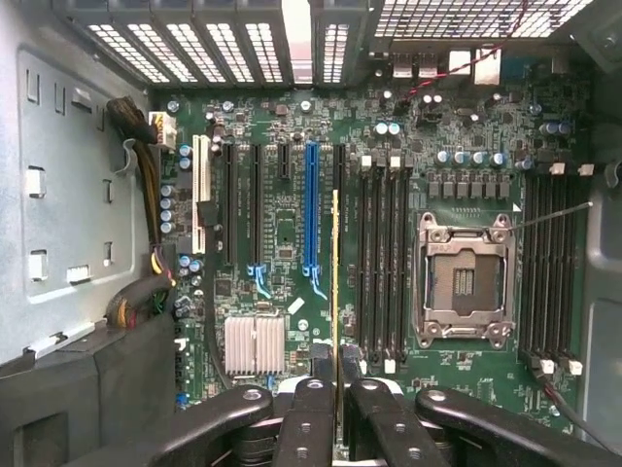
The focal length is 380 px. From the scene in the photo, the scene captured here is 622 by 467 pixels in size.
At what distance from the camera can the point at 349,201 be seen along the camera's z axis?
0.289 meters

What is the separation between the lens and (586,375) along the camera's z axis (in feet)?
0.938

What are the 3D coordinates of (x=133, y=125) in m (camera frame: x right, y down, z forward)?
(-0.104, -0.066, 0.225)

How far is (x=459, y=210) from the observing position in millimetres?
287

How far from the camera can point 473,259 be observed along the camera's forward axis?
0.286 metres

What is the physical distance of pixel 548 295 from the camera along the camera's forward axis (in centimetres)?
28.6

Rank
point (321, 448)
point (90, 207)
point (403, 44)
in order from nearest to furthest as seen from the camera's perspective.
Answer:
point (321, 448) → point (90, 207) → point (403, 44)

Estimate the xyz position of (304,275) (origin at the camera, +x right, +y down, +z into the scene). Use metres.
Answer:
(-0.004, 0.029, 0.292)

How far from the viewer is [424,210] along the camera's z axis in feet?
0.944

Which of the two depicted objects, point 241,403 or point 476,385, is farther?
point 476,385

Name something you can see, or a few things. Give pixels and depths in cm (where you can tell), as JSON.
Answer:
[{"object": "ram", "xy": [335, 282]}, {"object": "green board", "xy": [283, 234], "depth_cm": 29.2}, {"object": "square silver socket", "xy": [466, 282], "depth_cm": 28.8}]

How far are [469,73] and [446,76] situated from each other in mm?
15

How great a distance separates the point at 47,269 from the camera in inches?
7.15

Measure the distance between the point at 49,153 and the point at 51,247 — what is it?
0.045 metres

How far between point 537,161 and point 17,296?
12.95 inches

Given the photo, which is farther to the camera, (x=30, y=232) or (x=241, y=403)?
(x=30, y=232)

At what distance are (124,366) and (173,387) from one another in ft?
0.256

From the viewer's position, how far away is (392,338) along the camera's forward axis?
0.953 feet
